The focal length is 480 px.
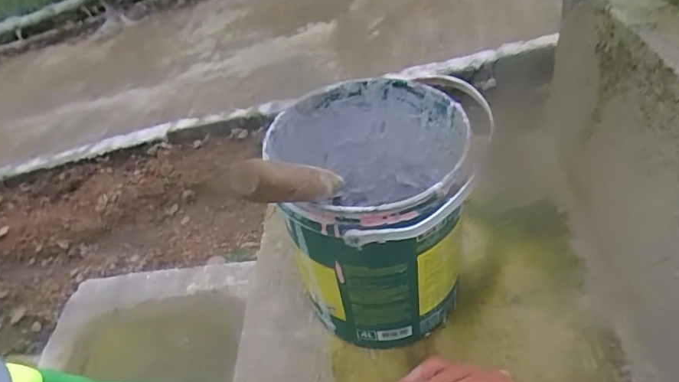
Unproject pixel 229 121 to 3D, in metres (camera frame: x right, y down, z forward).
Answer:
(-0.396, -0.252, 1.772)

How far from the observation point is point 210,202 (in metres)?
1.543

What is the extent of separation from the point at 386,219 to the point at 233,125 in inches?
59.65

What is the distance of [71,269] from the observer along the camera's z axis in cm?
158.9

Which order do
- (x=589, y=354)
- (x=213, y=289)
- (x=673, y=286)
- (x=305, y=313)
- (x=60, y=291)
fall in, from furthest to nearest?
(x=60, y=291), (x=213, y=289), (x=305, y=313), (x=589, y=354), (x=673, y=286)

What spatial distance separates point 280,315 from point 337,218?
0.208 m

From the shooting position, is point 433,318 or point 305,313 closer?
point 433,318

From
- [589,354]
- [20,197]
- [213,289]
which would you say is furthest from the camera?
[20,197]

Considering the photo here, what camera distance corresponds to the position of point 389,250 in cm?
36.2

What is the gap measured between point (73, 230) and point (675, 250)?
5.917 ft

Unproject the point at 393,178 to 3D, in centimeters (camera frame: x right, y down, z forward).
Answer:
(6.0, -1.4, 53.0)

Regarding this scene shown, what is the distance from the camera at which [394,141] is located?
49.5 centimetres

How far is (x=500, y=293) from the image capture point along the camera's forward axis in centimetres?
49.5

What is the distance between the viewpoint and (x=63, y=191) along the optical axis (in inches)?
77.31

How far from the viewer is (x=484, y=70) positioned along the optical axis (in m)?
1.671

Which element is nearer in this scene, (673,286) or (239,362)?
(673,286)

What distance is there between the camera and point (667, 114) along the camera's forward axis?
0.355 metres

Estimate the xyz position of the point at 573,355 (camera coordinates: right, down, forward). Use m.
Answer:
(0.220, 0.155, 0.437)

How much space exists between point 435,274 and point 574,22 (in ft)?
1.068

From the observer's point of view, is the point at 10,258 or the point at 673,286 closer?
the point at 673,286

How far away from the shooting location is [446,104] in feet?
1.372

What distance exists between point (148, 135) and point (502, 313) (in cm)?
165.1

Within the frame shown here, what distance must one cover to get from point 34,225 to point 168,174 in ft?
1.826
